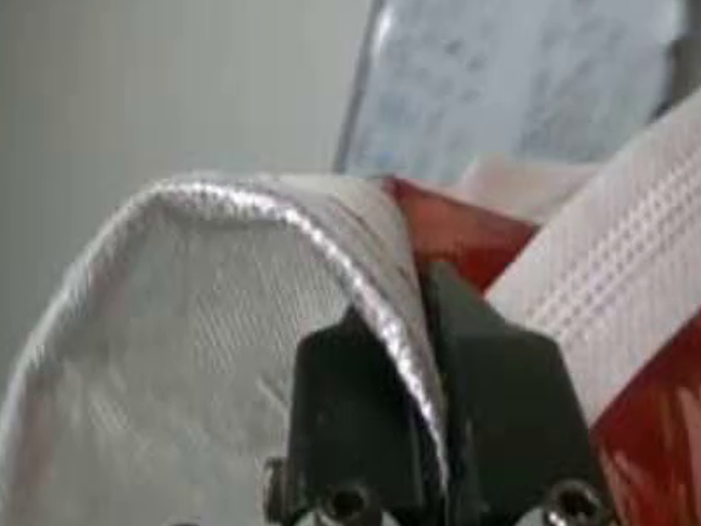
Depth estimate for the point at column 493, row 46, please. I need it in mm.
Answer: Approximately 2478 mm
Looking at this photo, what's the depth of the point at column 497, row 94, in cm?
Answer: Approximately 246.8 cm
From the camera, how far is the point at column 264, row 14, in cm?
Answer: Approximately 253.9 cm
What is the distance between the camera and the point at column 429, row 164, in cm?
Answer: Approximately 245.3 cm
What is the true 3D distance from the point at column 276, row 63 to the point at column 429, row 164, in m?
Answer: Approximately 0.511 m
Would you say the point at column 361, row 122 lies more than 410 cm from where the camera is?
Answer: No
